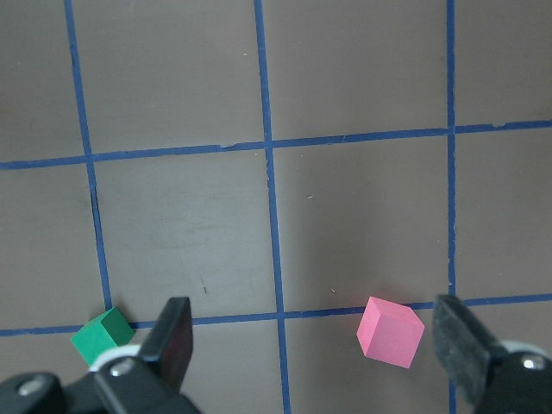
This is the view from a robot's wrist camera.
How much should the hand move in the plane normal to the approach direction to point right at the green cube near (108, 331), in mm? Left by 244 mm; down by 194 mm
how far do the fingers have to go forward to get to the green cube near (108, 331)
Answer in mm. 320 mm
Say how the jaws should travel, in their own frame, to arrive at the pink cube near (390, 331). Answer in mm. Right by 113 mm; down by 182 mm; forward by 308 mm
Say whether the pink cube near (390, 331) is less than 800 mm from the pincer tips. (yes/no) Yes
